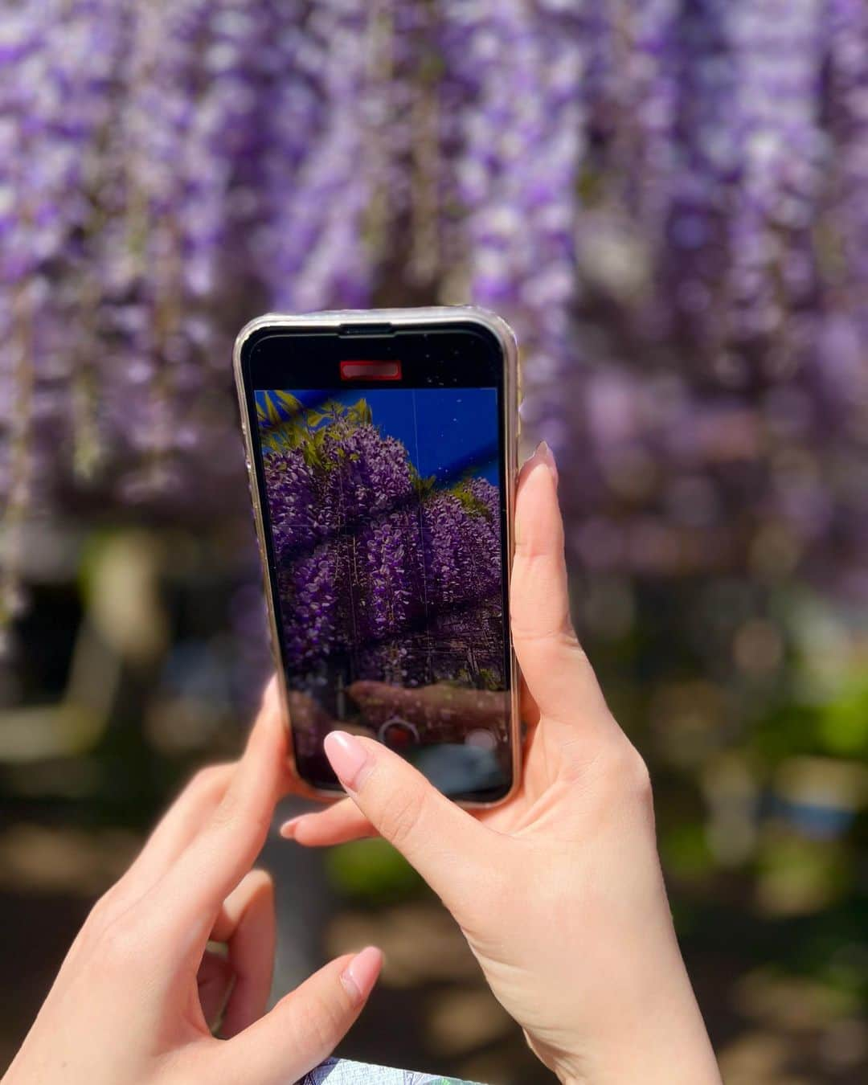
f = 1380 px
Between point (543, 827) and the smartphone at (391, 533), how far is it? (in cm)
9.4cm
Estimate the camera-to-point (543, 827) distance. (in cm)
37.4cm
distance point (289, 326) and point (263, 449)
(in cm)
3.8cm
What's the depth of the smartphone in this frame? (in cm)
40.0cm
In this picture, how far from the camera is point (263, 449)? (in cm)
40.1cm
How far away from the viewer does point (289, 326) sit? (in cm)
38.6cm
